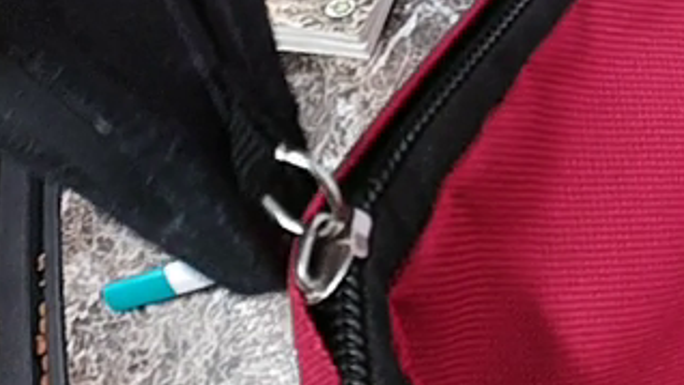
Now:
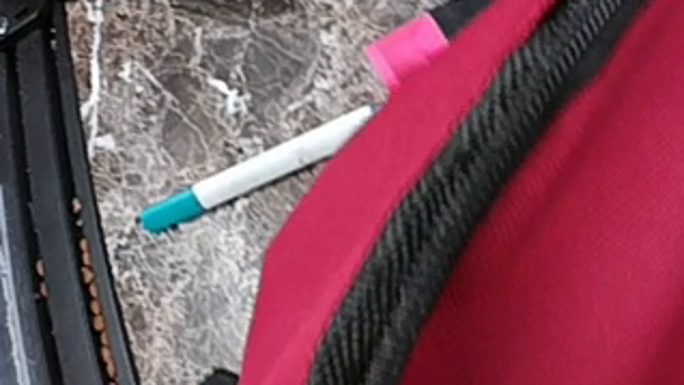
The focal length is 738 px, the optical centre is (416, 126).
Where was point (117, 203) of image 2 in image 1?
[83, 268]
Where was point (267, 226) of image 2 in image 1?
[245, 327]
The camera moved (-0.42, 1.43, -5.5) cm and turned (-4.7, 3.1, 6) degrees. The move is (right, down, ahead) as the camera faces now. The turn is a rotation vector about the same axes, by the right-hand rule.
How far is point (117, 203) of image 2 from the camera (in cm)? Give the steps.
Same point in image 1: (83, 268)
Lens distortion: too large to triangulate
Depth by eye ~ 33.4 cm
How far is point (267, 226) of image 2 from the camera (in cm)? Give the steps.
Same point in image 1: (245, 327)
Lens distortion: too large to triangulate
Depth by eye ~ 30.8 cm
